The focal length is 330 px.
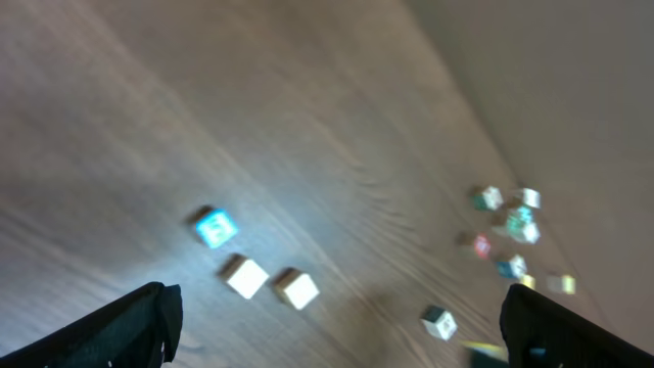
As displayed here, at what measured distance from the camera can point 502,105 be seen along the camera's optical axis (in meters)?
0.549

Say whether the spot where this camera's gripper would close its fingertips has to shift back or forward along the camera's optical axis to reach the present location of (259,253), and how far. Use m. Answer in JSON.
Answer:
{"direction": "forward", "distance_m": 0.277}

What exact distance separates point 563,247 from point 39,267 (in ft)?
2.796

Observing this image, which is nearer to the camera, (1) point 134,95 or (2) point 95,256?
(2) point 95,256

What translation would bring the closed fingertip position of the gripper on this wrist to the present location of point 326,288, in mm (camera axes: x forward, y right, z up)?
(317, -1, -95)

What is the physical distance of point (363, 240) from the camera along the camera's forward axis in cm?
44.6

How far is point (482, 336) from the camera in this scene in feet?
1.834

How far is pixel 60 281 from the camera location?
28.1 cm

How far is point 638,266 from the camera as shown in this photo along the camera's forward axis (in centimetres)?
60.7

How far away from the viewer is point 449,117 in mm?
554

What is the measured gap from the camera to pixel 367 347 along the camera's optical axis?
0.438 meters

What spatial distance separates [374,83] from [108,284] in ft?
1.305

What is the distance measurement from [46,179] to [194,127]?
133mm

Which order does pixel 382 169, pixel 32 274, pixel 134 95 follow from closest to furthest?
pixel 32 274
pixel 134 95
pixel 382 169

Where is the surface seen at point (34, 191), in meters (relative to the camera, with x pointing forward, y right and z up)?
(0.277, -0.248, -0.006)

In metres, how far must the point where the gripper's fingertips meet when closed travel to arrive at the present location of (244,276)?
0.258

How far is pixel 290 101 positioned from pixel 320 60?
0.075m

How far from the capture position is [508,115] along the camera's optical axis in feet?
1.814

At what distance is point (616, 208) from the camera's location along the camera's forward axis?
54.7cm

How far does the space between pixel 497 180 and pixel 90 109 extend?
0.616 metres

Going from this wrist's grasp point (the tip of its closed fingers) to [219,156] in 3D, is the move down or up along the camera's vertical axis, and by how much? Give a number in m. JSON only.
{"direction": "up", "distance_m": 0.064}

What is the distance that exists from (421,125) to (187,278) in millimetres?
390

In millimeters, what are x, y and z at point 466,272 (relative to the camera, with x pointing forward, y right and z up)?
(549, 230, -145)

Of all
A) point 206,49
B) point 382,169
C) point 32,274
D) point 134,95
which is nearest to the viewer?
point 32,274

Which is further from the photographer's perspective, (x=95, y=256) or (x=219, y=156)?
(x=219, y=156)

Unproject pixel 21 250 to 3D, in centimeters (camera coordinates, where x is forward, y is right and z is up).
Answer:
(27.0, -25.2, -5.4)

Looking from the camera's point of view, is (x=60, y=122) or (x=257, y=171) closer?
(x=60, y=122)
